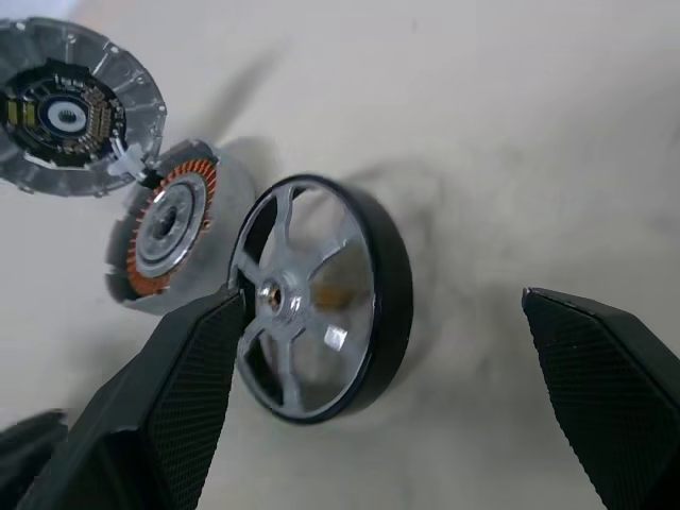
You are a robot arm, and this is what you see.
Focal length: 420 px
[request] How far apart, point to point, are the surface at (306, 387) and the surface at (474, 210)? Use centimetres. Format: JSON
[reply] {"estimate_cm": 8.1}
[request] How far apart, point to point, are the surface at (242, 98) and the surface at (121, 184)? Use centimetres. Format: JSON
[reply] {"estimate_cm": 8.7}
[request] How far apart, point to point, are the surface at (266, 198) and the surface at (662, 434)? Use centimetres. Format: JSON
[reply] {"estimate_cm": 12.3}
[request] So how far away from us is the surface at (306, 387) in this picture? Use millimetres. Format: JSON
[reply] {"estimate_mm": 141}
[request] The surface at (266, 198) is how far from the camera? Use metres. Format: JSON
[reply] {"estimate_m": 0.149}
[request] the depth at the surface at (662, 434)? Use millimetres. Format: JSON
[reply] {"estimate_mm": 60}
